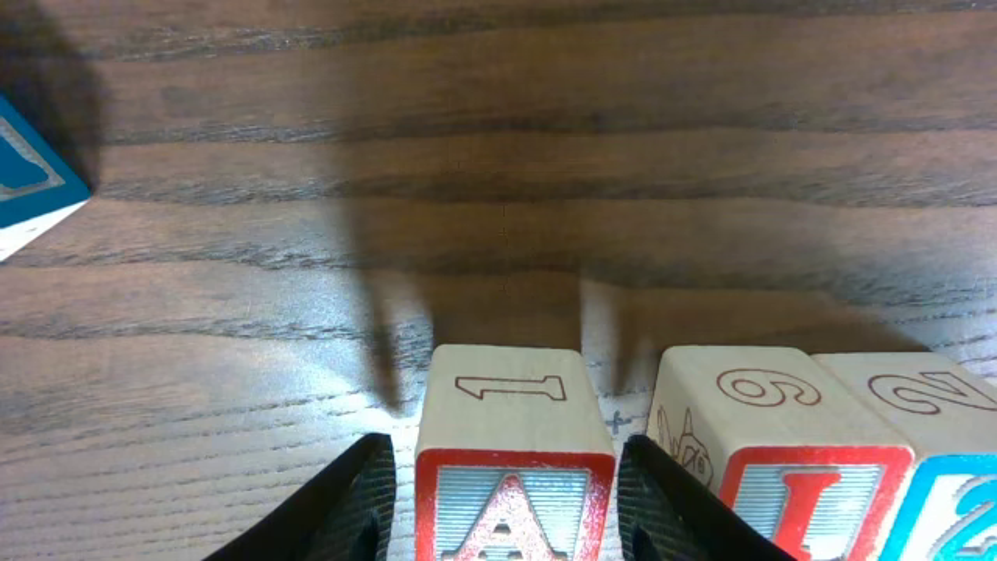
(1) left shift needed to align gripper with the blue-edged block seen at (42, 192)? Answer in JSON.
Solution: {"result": true}
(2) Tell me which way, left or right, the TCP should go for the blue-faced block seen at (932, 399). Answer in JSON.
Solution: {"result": "right"}
